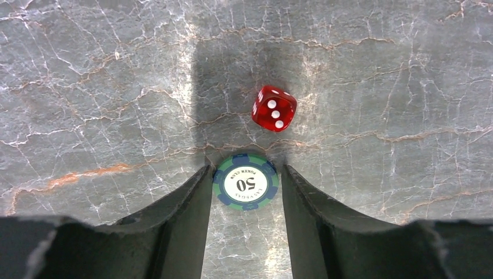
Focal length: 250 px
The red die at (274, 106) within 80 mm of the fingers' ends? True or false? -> true
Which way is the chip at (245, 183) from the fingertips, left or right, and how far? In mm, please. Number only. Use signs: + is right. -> -1
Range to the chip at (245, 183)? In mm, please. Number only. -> 152
